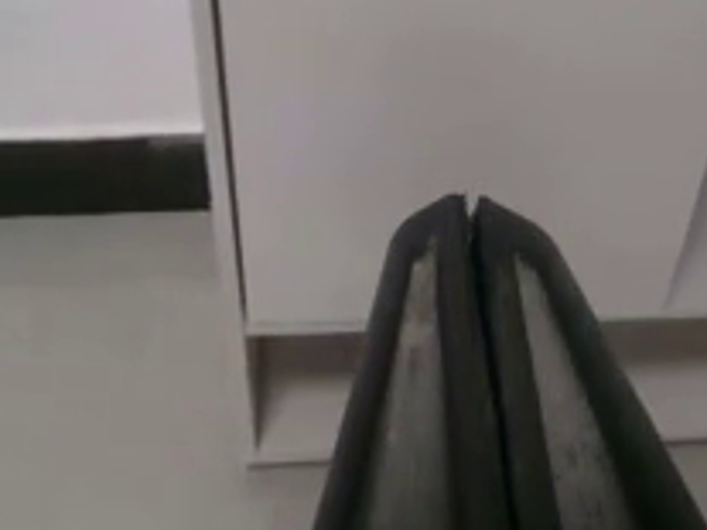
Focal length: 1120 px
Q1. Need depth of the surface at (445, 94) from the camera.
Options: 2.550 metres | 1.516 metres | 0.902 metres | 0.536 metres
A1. 0.536 metres

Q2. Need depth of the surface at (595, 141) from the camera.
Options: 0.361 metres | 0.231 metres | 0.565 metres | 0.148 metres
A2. 0.565 metres

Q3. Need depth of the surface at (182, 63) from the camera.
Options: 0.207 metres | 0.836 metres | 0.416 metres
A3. 0.836 metres

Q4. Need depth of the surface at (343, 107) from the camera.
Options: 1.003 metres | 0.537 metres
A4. 0.537 metres

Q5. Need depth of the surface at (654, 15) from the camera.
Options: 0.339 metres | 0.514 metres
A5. 0.514 metres

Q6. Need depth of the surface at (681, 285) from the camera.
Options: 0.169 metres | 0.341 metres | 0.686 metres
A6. 0.686 metres

